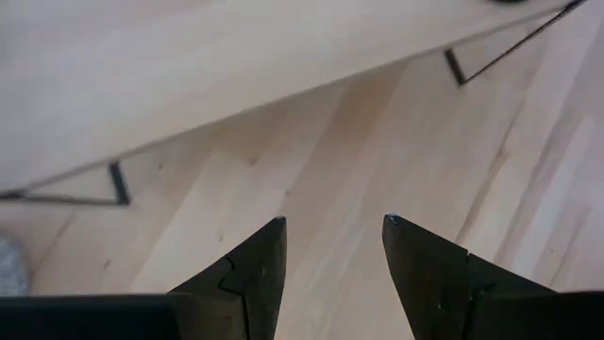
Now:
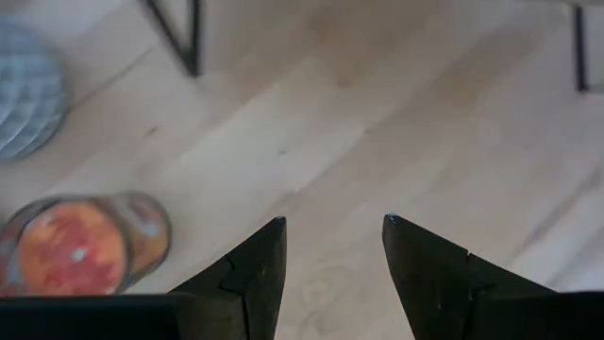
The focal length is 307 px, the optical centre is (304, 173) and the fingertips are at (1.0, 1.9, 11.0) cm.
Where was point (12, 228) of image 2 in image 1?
out of view
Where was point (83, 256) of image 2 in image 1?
out of view
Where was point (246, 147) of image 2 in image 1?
[190, 244]
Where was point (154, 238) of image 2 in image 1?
out of view
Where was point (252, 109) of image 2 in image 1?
[183, 210]
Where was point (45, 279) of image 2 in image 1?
out of view
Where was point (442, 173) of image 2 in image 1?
[366, 199]
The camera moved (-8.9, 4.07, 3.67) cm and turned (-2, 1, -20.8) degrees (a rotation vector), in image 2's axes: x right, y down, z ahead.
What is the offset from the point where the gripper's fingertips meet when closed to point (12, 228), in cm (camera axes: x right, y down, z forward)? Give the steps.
Match in image 1: out of view, so can't triangulate
Depth by eye ≈ 18.1 cm
Right of the camera ≈ -17.4 cm
Down from the camera ≈ 3.3 cm
Offset = (right, down, depth) - fingertips = (-17.4, 3.3, 18.1) - (1.0, 1.9, 11.0) = (-18.4, 1.4, 7.1) cm
Between the fingers? no
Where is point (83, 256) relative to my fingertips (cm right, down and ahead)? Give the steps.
Match in image 1: out of view, so can't triangulate
Depth by eye ≈ 18.5 cm
Right of the camera ≈ -13.5 cm
Down from the camera ≈ 5.1 cm
Offset = (right, down, depth) - fingertips = (-13.5, 5.1, 18.5) - (1.0, 1.9, 11.0) = (-14.5, 3.2, 7.5) cm
Between the fingers? no
